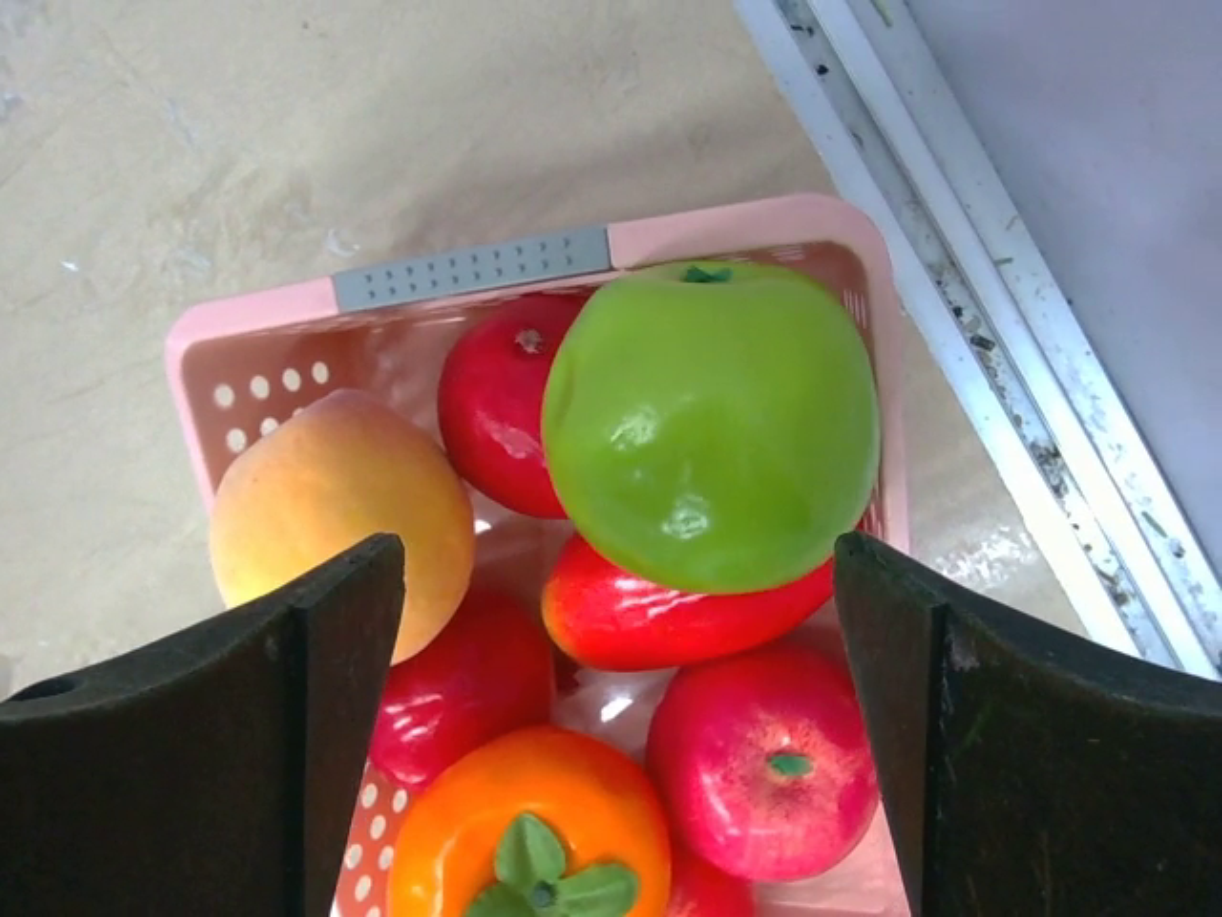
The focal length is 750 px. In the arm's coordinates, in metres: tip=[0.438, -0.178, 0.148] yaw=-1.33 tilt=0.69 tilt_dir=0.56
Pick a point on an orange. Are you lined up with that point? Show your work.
Orange: pixel (537, 841)
Spot straight below the gripper: (633, 528)
Error right in the picture ≈ -0.033 m
Error up in the picture ≈ -0.103 m
Picture right, in the arm's axes = (cos(yaw), sin(yaw)) = (cos(-1.33), sin(-1.33)) = (0.238, -0.971)
Picture up, in the arm's axes = (-sin(yaw), cos(yaw)) = (0.971, 0.238)
Move = error right × picture right + error up × picture up = -0.033 × (0.238, -0.971) + (-0.103) × (0.971, 0.238) = (-0.108, 0.008) m
Goal = tip + move = (0.438, -0.178) + (-0.108, 0.008) = (0.330, -0.170) m
Distance to move = √((-0.108)² + 0.008²) = 0.108 m
Lined up (within 0.02 m)? 0.108 ≥ 0.02, so no
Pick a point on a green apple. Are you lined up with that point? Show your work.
Green apple: pixel (711, 426)
Spot straight below the gripper: (633, 528)
Error right in the picture ≈ 0.017 m
Error up in the picture ≈ 0.023 m
Picture right, in the arm's axes = (cos(yaw), sin(yaw)) = (cos(-1.33), sin(-1.33)) = (0.238, -0.971)
Picture up, in the arm's axes = (-sin(yaw), cos(yaw)) = (0.971, 0.238)
Move = error right × picture right + error up × picture up = 0.017 × (0.238, -0.971) + 0.023 × (0.971, 0.238) = (0.026, -0.011) m
Goal = tip + move = (0.438, -0.178) + (0.026, -0.011) = (0.464, -0.189) m
Distance to move = √(0.026² + (-0.011)²) = 0.028 m
Lined up (within 0.02 m)? 0.028 ≥ 0.02, so no
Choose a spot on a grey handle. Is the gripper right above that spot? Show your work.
Grey handle: pixel (480, 268)
Spot straight below the gripper: (633, 528)
Error right in the picture ≈ -0.049 m
Error up in the picture ≈ 0.054 m
Picture right, in the arm's axes = (cos(yaw), sin(yaw)) = (cos(-1.33), sin(-1.33)) = (0.238, -0.971)
Picture up, in the arm's axes = (-sin(yaw), cos(yaw)) = (0.971, 0.238)
Move = error right × picture right + error up × picture up = -0.049 × (0.238, -0.971) + 0.054 × (0.971, 0.238) = (0.041, 0.060) m
Goal = tip + move = (0.438, -0.178) + (0.041, 0.060) = (0.479, -0.118) m
Distance to move = √(0.041² + 0.060²) = 0.073 m
Lined up (within 0.02 m)? 0.073 ≥ 0.02, so no
